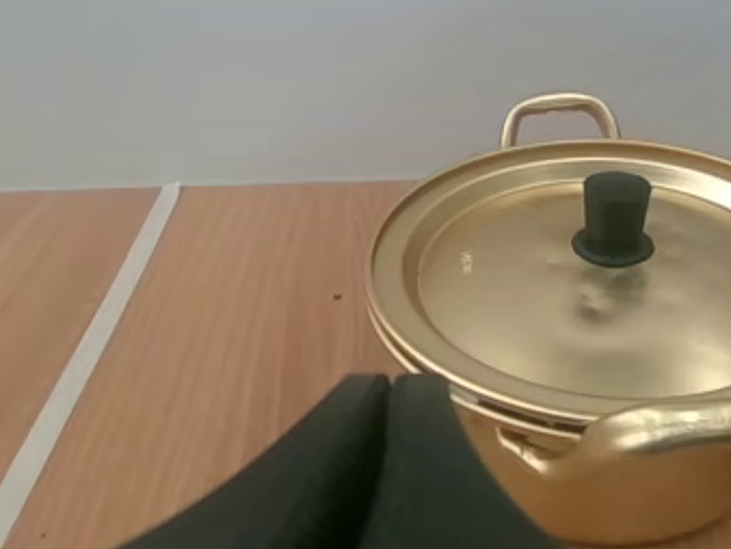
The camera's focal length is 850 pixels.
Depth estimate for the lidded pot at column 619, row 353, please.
Estimated at 9.8 in.
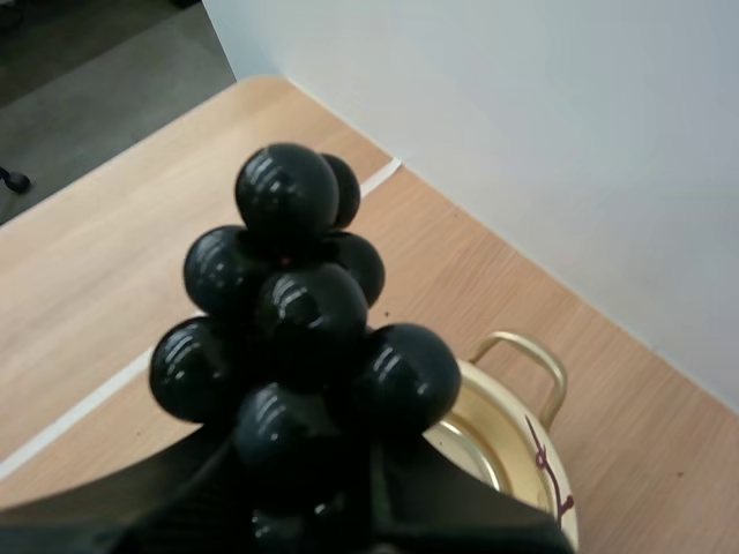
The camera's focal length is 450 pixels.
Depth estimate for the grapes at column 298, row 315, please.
Estimated at 3.3 in.
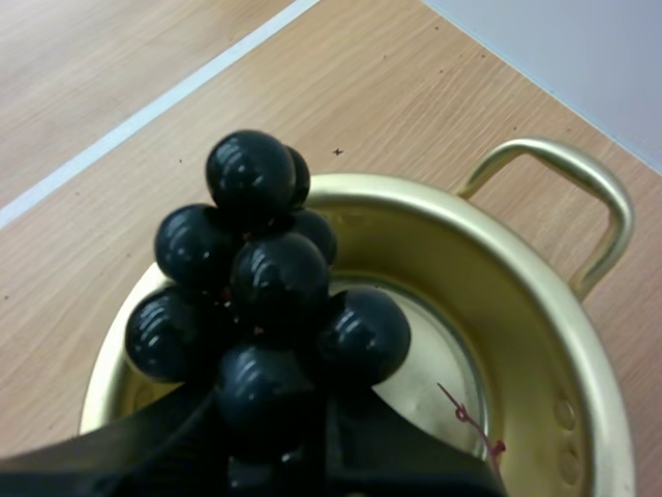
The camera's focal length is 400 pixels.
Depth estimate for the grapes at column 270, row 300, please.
Estimated at 3.3 in.
